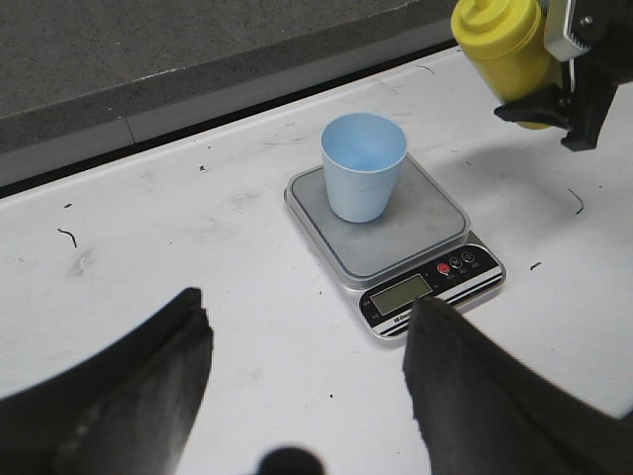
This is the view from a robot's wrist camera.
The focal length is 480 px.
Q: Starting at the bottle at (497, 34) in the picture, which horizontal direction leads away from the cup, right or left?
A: Right.
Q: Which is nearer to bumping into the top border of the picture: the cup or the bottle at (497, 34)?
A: The bottle.
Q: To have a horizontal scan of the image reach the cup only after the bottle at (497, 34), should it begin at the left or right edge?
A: Right.
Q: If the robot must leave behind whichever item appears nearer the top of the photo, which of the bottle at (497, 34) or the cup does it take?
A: The cup.
